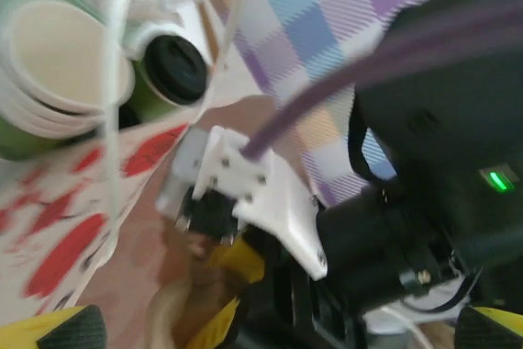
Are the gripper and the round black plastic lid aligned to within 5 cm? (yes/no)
no

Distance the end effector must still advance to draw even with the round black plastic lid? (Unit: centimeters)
Estimated 35.5 cm.

